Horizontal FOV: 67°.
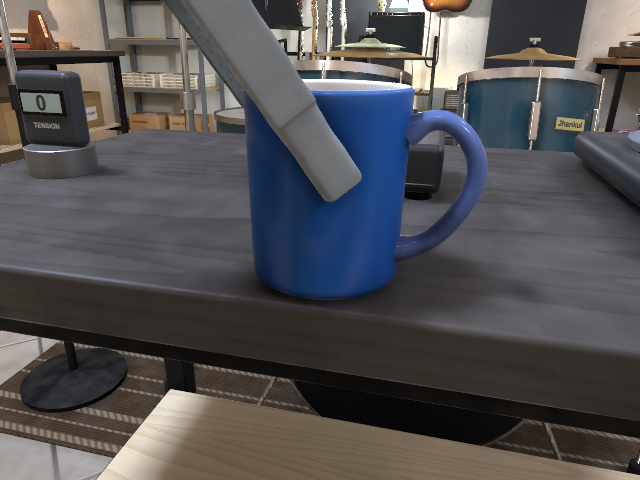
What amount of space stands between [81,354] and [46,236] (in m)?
1.168

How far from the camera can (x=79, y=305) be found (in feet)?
0.846

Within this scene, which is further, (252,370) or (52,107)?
(52,107)

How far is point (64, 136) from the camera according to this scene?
0.432 meters

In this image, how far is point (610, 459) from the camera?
40.82 inches

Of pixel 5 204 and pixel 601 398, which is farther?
pixel 5 204

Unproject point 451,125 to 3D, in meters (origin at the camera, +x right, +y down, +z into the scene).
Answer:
(0.058, -0.051, 0.215)

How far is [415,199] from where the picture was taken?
38.7cm

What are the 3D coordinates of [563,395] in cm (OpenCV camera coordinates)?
(10.5, 6.7, 20.9)

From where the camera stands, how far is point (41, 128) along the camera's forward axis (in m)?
0.435

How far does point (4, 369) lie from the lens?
130.2 centimetres

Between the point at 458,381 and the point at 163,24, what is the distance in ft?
14.912

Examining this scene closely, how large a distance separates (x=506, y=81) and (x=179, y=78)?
349.2cm

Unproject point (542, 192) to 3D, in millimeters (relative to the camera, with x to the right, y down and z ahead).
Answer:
(190, -41, 415)

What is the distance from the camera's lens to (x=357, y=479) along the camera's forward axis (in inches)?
24.45

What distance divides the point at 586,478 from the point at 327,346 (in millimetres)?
584

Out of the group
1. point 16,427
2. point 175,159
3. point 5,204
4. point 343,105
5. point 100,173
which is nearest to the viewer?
point 343,105

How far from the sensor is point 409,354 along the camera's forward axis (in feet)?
0.723

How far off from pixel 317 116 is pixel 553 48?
12.804 feet

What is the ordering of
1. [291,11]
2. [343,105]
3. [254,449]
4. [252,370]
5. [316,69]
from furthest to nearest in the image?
1. [291,11]
2. [316,69]
3. [254,449]
4. [252,370]
5. [343,105]

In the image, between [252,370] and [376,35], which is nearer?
[252,370]

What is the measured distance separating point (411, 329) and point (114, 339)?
0.662ft

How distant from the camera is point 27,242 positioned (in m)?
0.294
